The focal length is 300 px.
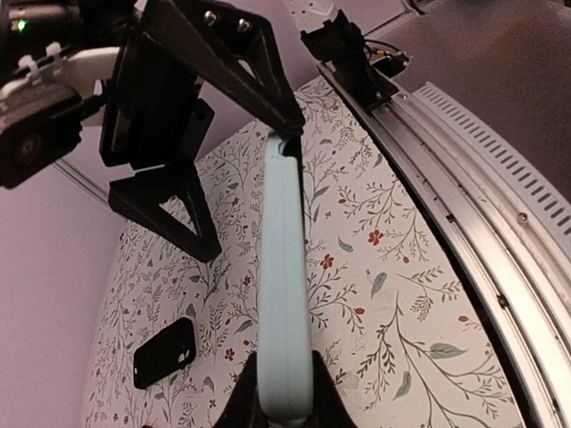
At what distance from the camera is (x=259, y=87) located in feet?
0.364

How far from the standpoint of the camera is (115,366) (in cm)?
47.2

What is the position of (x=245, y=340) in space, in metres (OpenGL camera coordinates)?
(-0.045, -0.160, -0.349)

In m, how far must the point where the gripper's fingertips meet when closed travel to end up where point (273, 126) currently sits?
0.086

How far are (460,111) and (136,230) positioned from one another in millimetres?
792

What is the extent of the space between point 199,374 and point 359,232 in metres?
0.279

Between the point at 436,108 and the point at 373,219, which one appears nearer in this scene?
the point at 373,219

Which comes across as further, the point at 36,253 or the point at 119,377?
the point at 36,253

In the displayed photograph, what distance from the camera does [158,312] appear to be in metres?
0.489

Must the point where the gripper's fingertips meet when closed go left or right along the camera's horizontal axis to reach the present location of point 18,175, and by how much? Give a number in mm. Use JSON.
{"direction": "left", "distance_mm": 118}

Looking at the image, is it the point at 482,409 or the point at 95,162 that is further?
the point at 95,162

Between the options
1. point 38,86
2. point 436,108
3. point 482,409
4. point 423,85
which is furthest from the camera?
point 423,85

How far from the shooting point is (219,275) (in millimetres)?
450

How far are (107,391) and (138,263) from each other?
302 mm

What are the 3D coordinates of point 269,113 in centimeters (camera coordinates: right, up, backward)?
(-0.5, 3.6, -11.1)

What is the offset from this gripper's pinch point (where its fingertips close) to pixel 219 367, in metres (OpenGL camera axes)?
(-0.081, -0.148, -0.250)

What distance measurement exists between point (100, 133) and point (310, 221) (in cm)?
67.2

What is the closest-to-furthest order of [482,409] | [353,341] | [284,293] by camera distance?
[284,293], [482,409], [353,341]

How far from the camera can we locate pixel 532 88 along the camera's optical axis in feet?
0.952

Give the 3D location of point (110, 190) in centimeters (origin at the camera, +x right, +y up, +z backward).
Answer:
(-10.7, 1.2, -16.8)

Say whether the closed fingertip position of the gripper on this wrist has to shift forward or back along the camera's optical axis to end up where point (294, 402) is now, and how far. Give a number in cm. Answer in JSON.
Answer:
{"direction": "back", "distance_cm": 3.9}

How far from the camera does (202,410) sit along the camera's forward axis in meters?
0.316

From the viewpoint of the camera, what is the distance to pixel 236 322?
375 millimetres

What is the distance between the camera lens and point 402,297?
0.269m

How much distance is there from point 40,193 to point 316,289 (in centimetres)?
77.9

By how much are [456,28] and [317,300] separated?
1.857 feet

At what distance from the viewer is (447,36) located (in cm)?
46.4
